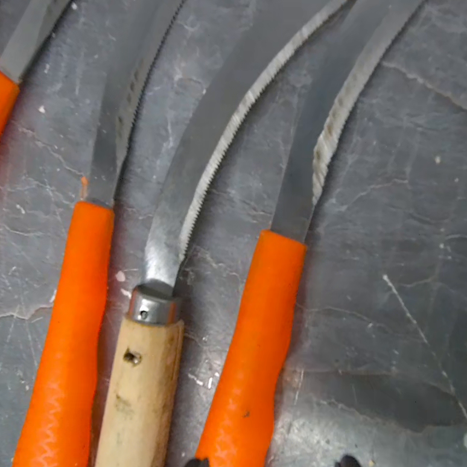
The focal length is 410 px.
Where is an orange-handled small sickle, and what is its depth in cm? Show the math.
Position in the image: (240, 422)
Edge pixels: (208, 416), (273, 427)
Size in pixels = √((273 - 208)² + (427 - 416)²) = 66 px
True size ≈ 2.2 cm
Depth = focal length · true size / size in pixels = 410 · 2.2 / 66 = 13.7 cm
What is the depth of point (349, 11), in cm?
12.8
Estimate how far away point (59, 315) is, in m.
0.143
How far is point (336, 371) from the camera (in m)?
0.136
